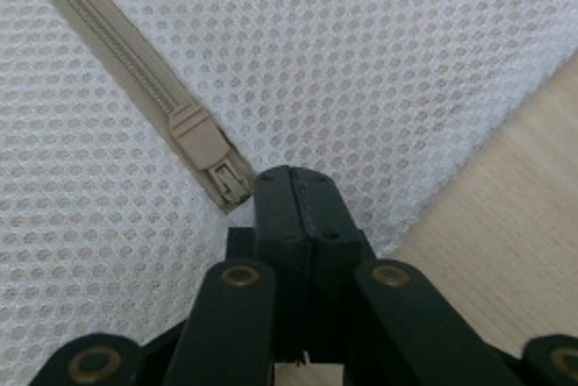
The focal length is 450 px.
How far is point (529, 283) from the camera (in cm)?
11.1
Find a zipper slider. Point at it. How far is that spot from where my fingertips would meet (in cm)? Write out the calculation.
Where the fingertips would meet: at (286, 203), depth ≈ 11.2 cm
Zipper slider: at (195, 131), depth ≈ 11.6 cm
Ahead = object depth - fingertip depth = 11.6 - 11.2 = 0.4 cm
Right of the fingertips ≈ -2.3 cm
Down from the fingertips ≈ -1.8 cm
Straight-line distance = sqrt(ahead^2 + right^2 + down^2) = sqrt(0.4^2 + (-2.3)^2 + (-1.8)^2) = 2.9 cm
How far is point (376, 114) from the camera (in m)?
0.116
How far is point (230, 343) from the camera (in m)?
0.052
